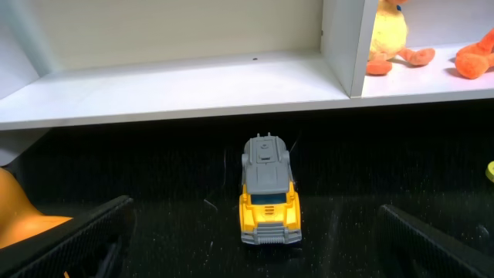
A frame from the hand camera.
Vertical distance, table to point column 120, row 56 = 111 mm.
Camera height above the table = 232 mm.
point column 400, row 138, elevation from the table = 0 mm.
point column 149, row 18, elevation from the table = 170 mm.
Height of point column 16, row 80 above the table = 110 mm.
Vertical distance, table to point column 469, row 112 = 0 mm.
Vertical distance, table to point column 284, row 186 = 66 mm.
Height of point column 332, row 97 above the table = 93 mm.
